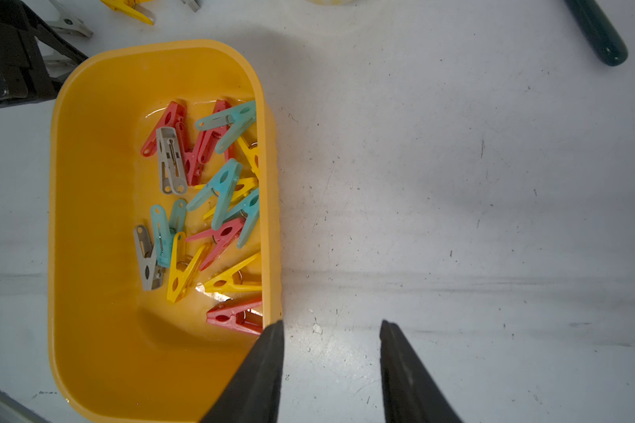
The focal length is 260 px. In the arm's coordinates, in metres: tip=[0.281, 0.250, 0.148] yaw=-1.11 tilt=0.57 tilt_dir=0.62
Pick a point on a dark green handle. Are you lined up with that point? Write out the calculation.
Dark green handle: at (589, 14)
Where the gripper would land: (351, 268)
Offset right in the picture ≈ 0.190 m
Offset up in the picture ≈ 0.192 m
Picture right, in the arm's axes = (cos(yaw), sin(yaw)) = (cos(-1.11), sin(-1.11)) = (0.445, -0.896)
Picture up, in the arm's axes = (-sin(yaw), cos(yaw)) = (0.896, 0.445)
Move = offset right * picture right + offset up * picture up = 0.190 * (0.445, -0.896) + 0.192 * (0.896, 0.445) = (0.257, -0.085) m
New position = tip + move = (0.281, 0.250) + (0.257, -0.085) = (0.538, 0.165) m
Length of the move = sqrt(0.257^2 + (-0.085)^2) = 0.271 m
Lined up (within 0.02 m)? 0.271 >= 0.02, so no
